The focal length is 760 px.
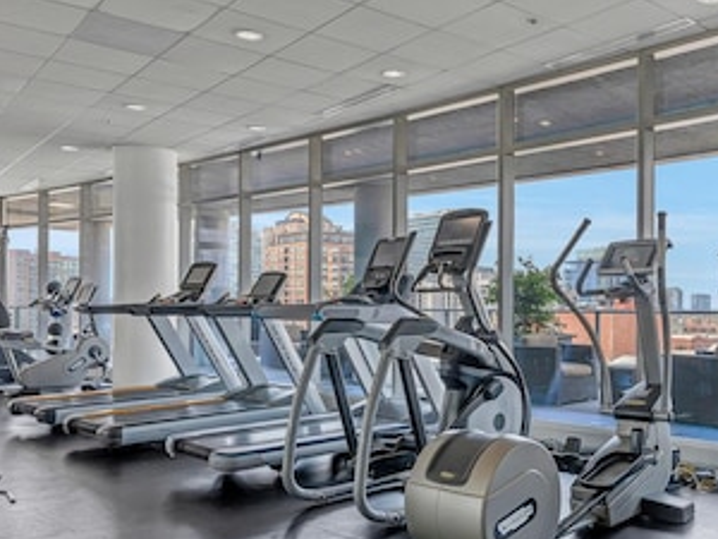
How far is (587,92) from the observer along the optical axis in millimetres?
6240

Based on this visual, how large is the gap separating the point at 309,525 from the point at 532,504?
5.16 feet

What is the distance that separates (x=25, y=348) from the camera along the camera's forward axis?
10.2 metres

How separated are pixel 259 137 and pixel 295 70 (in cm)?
284

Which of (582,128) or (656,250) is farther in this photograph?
(582,128)

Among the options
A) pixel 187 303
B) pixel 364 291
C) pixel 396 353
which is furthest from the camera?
pixel 187 303

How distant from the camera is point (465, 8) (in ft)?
16.5

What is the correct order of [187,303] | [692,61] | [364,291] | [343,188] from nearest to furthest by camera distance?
[364,291] < [692,61] < [187,303] < [343,188]

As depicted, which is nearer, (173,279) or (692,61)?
(692,61)

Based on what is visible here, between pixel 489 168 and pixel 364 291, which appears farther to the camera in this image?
pixel 489 168

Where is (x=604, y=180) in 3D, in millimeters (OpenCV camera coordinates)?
(2020, -725, 6051)

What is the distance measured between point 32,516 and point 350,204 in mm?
5080

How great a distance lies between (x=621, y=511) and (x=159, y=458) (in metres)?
3.77

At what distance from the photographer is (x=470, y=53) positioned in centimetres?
592

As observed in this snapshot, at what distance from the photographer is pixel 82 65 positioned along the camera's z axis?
6.60 meters

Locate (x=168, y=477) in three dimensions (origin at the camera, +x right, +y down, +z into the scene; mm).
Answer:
(-1318, 1482, 5511)

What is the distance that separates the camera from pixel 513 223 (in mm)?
6673

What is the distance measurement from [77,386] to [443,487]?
7899 mm

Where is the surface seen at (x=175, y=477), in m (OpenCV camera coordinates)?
(-1.27, 1.48, 5.50)

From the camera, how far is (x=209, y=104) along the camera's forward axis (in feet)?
25.5

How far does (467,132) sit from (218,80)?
231 centimetres

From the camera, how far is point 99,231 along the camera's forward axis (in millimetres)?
13099

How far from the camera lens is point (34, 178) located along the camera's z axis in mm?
12432
